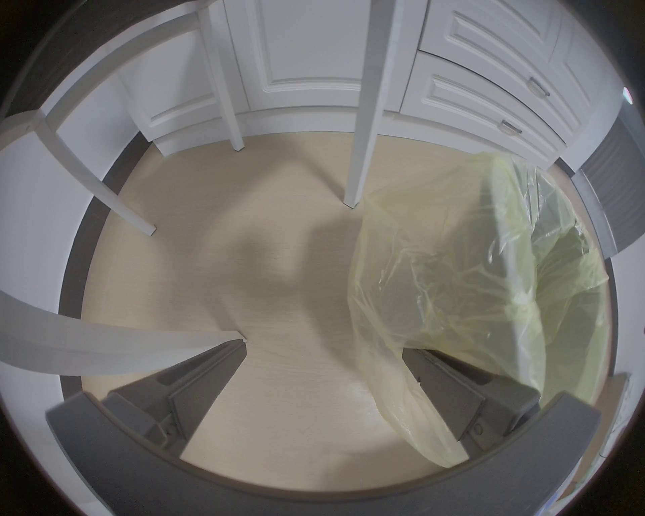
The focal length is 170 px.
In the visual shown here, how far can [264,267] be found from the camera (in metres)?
0.30

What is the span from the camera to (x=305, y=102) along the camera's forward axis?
354 millimetres

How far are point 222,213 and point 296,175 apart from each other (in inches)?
7.32

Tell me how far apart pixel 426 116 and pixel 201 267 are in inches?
26.59

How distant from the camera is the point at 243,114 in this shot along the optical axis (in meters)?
0.37

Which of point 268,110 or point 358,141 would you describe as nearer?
point 358,141

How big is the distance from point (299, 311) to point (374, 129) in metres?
0.28

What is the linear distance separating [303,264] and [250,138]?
440 millimetres

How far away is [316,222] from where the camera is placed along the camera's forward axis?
0.33 m

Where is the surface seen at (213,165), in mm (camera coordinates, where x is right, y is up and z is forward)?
(-304, 259, 403)

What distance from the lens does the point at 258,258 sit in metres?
0.30

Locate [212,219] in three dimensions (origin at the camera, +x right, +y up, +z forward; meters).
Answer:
(-0.239, 0.085, 0.338)

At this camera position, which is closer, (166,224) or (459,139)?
(166,224)

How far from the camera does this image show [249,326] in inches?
10.37

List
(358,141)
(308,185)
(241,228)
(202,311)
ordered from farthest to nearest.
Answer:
(308,185) > (241,228) > (202,311) > (358,141)

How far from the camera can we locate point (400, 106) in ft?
1.13

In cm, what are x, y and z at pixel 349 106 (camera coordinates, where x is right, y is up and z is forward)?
(7.3, 39.9, 36.6)

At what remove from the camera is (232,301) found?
277 mm

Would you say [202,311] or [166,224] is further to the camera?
[166,224]

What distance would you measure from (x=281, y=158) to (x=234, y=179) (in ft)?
0.42

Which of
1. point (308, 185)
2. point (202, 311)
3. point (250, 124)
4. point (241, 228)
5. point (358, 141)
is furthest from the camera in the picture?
point (250, 124)

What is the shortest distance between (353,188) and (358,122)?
12.0cm

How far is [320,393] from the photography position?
0.743 ft
